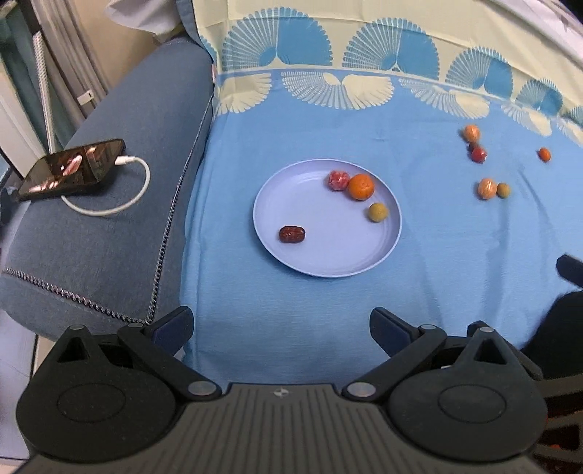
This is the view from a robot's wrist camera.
### Say which is nearer to the lens: the spot at 477,105 or the spot at 401,175.
the spot at 401,175

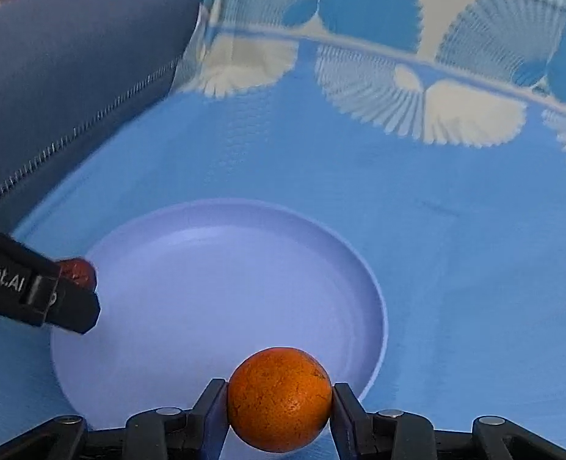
### Say which is nearer to the lens: the spot at 496,424 or the spot at 507,213.
the spot at 496,424

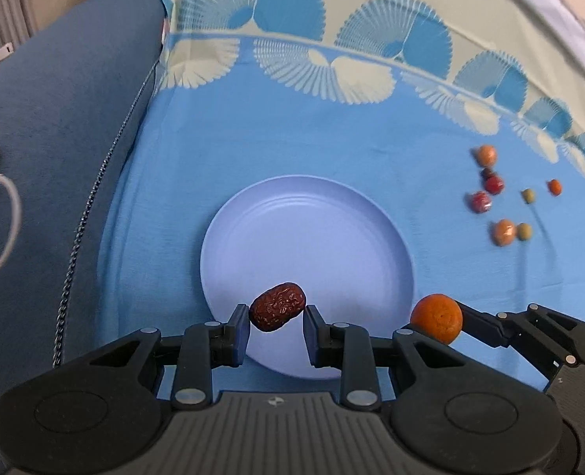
### Say which is nearer to the lens: the spot at 161,150 or the spot at 303,469.
the spot at 303,469

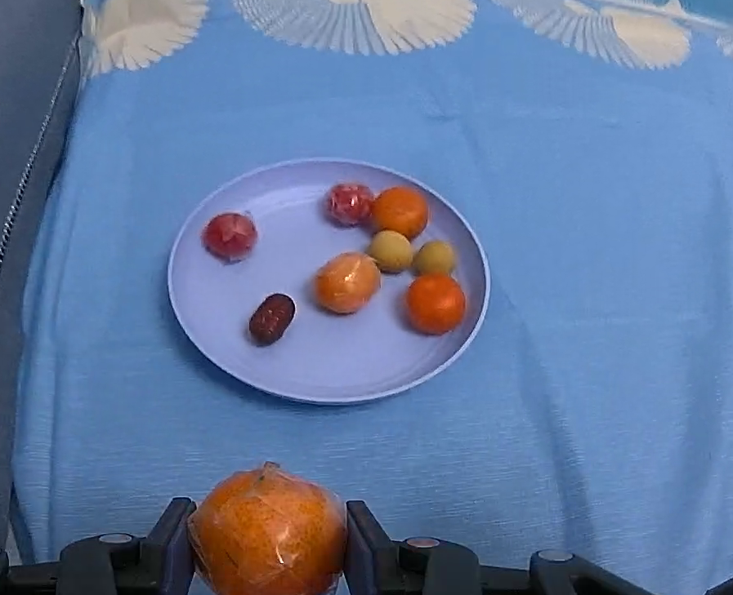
### Say which is nearer to the lens: the spot at 247,5 or the spot at 637,454.
the spot at 637,454

